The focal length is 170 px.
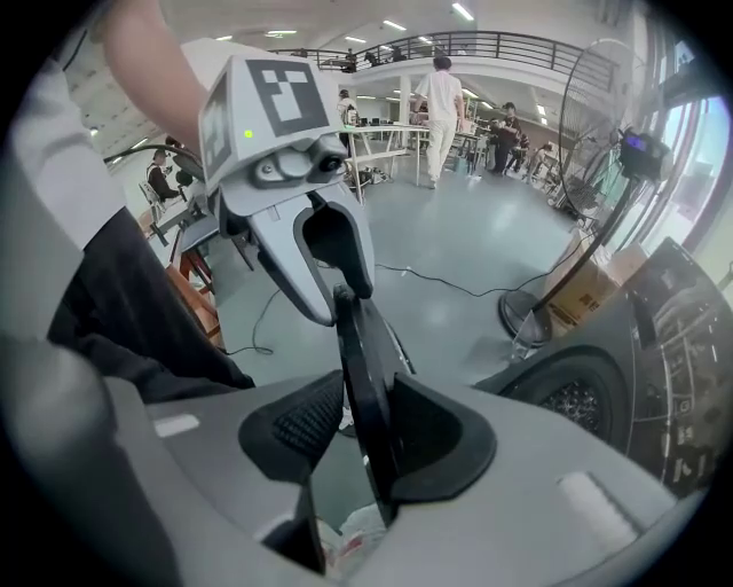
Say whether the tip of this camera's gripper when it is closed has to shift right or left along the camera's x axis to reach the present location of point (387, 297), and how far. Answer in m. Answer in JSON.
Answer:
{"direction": "right", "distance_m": 0.117}

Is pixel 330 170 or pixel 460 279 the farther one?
pixel 460 279

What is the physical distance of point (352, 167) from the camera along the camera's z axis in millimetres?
1387

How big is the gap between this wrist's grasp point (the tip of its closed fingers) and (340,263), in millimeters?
108

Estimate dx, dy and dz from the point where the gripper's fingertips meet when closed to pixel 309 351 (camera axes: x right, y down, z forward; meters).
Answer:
(-0.280, 0.250, 0.678)

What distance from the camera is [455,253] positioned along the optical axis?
1244 mm

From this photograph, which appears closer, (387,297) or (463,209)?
(387,297)

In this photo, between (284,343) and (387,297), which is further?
(387,297)

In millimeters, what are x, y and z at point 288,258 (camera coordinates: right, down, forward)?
(-54, -20, 109)

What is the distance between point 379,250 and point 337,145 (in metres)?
1.200

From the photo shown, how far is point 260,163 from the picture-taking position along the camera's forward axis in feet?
0.260

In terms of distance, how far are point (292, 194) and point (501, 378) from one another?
0.710 meters

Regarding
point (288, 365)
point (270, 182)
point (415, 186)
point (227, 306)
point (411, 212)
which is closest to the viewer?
point (270, 182)

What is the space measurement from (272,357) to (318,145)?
0.915 m

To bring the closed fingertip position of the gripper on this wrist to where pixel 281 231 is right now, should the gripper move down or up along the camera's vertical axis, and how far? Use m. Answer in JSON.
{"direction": "up", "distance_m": 0.091}

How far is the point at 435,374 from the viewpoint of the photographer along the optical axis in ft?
2.406

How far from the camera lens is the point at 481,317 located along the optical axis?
0.900m

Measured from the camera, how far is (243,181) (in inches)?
3.11

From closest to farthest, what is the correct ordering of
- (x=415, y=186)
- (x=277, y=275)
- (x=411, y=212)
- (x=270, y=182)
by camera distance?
(x=270, y=182) → (x=277, y=275) → (x=411, y=212) → (x=415, y=186)

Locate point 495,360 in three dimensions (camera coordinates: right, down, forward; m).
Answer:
(0.648, 0.369, 0.736)

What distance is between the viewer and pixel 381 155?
1.541m

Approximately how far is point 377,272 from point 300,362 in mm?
716

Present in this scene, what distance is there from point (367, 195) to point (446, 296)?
1.547 metres

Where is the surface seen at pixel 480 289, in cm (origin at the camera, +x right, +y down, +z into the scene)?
(73.2, 0.5, 102.4)

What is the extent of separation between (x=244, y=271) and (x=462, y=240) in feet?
5.800

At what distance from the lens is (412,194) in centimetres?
192.8

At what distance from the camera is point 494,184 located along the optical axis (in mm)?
2431
